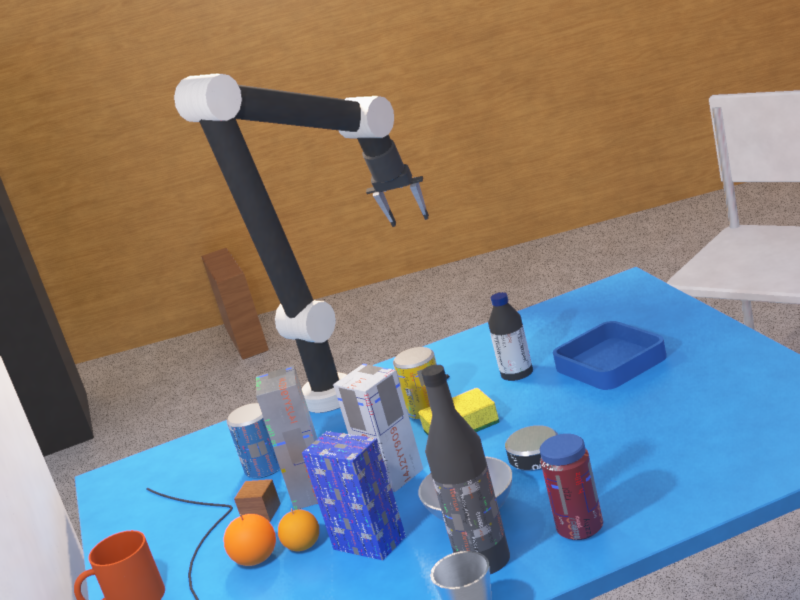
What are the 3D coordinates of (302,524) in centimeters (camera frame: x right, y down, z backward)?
(-14.4, 33.2, -170.1)

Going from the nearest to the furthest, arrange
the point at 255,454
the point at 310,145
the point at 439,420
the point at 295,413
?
the point at 439,420 < the point at 295,413 < the point at 255,454 < the point at 310,145

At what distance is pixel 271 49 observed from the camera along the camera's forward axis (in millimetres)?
4540

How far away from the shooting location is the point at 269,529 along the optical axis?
1.710 m

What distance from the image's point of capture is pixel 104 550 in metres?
1.718

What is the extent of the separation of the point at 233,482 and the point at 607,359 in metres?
0.689

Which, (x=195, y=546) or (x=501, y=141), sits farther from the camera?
(x=501, y=141)

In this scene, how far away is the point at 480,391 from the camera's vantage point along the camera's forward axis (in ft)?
6.452

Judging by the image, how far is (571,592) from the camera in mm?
1492

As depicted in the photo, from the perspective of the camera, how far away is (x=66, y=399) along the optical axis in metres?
4.120

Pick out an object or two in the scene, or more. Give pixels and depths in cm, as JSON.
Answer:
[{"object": "box", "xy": [288, 430], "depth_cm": 178.8}]

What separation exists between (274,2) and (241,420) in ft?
9.493

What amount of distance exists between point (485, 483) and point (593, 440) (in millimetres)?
344

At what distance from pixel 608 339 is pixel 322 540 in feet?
2.250

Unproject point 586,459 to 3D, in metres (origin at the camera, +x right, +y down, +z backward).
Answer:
(0.250, 0.214, -1.543)

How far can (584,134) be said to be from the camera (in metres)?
4.784

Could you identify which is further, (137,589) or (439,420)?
(137,589)

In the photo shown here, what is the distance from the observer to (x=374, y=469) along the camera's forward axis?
5.340ft
